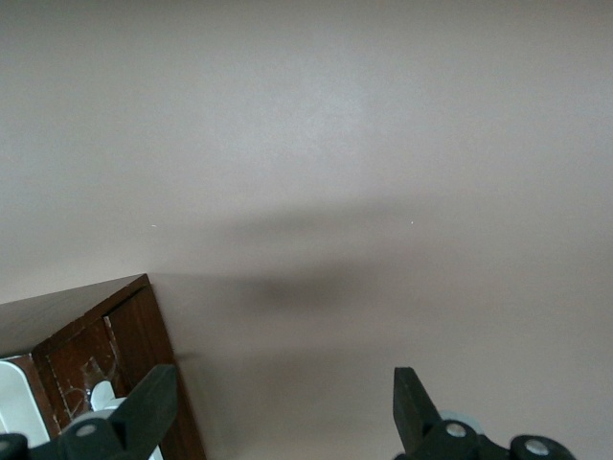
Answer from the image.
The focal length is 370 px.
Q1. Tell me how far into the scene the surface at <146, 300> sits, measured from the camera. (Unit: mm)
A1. 467 millimetres

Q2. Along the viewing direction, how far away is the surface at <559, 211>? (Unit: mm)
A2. 476 millimetres

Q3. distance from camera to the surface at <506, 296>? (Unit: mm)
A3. 500 millimetres

